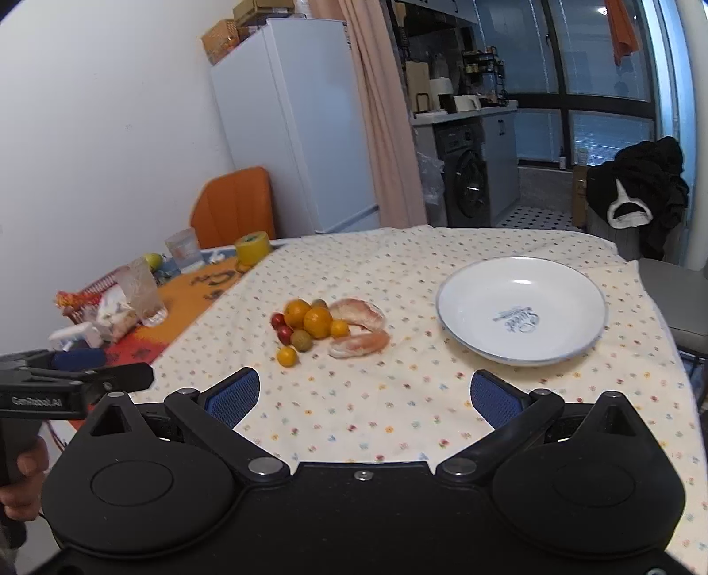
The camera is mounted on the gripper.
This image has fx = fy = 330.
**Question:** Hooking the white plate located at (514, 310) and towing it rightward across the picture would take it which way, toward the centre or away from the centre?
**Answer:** away from the centre

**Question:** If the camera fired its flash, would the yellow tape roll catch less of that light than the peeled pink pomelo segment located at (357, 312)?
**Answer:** yes

